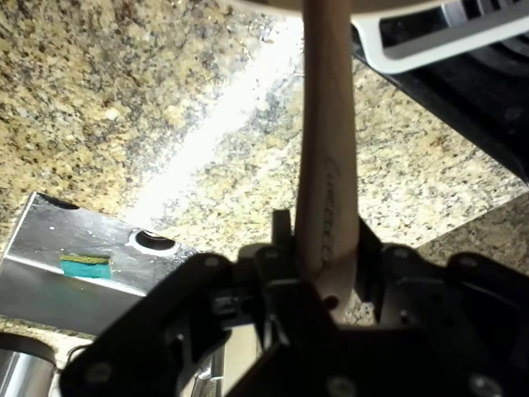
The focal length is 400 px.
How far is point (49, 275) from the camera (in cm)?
101.3
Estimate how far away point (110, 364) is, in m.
0.082
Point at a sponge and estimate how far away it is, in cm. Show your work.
Location: (88, 266)
Edges: (60, 264), (110, 267)
Apparent size = √((110 − 60)² + (267 − 264)²) = 50 px
Real size ≈ 11.9 cm
Distance = focal length × real size / apparent size = 400 × 11.9 / 50 = 95.2 cm
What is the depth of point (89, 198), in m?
0.539
